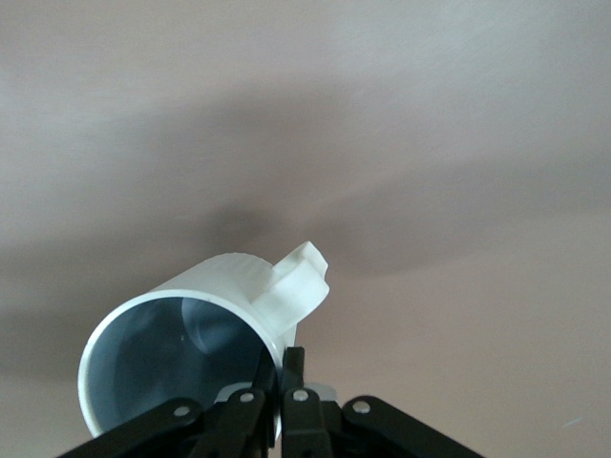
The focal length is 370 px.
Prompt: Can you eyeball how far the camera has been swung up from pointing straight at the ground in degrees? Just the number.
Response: 23

